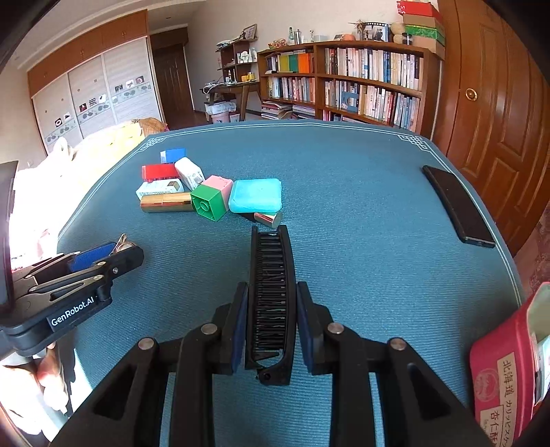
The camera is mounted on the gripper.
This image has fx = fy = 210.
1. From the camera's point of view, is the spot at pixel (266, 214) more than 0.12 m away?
Yes
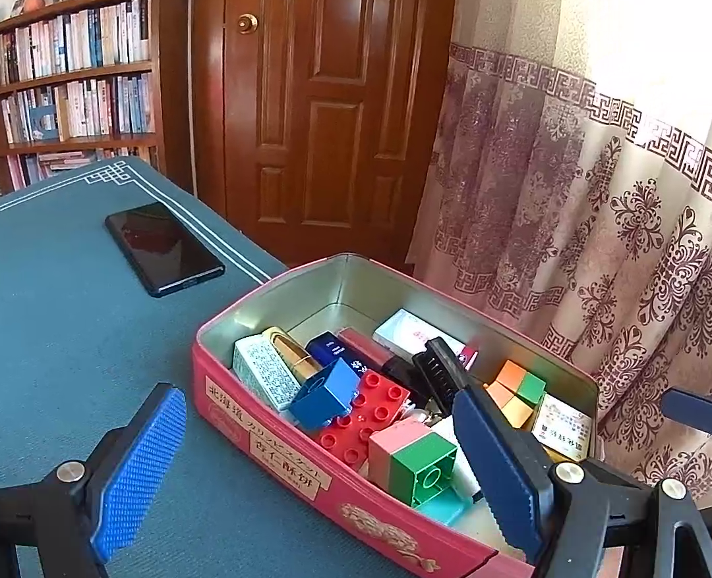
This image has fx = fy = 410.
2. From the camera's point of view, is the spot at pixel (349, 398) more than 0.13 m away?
Yes
